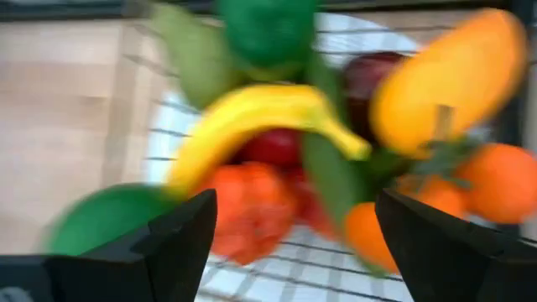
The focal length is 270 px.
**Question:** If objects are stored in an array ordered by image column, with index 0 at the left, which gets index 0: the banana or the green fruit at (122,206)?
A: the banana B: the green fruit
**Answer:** B

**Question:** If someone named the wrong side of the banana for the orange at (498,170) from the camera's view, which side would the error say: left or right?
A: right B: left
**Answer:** B

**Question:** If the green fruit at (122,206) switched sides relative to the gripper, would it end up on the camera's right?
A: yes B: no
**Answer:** A

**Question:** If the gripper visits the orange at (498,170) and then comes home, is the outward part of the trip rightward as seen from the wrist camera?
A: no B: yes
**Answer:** B

